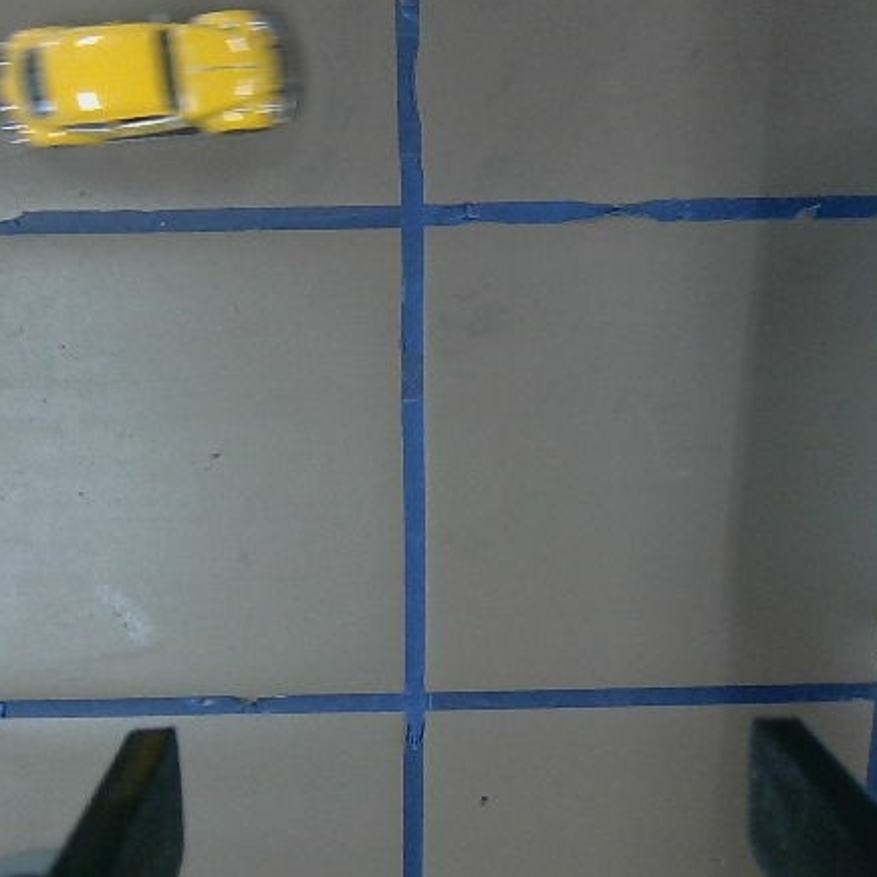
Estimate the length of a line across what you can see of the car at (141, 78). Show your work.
Actual size ≈ 4.5 cm
Endpoints: (136, 22), (147, 135)
Size in the image = √((147 - 136)² + (135 - 22)²) = 114 px
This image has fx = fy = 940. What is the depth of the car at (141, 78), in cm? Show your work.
Depth = focal length × actual size / size in the image = 940 × 4.5 / 114 = 37.1 cm
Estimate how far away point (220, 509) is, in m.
0.45
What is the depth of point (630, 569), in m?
0.46
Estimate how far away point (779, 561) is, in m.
0.46
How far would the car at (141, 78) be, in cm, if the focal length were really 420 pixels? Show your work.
Depth = focal length × actual size / size in the image = 420 × 4.5 / 114 = 16.6 cm
